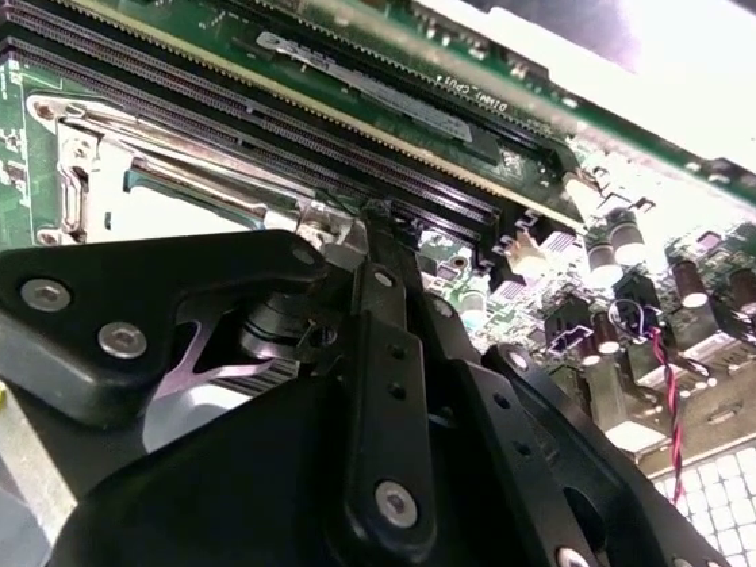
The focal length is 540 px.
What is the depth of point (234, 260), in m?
0.100
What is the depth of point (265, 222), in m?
0.158
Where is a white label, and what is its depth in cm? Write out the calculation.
Location: (376, 89)
Edge pixels: (259, 35), (471, 135)
Apparent size = √((471 − 259)² + (135 − 35)²) = 234 px
Physical size ≈ 4.8 cm
Depth = focal length × physical size ÷ apparent size = 540 × 4.8 ÷ 234 = 11.1 cm
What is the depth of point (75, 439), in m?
0.068
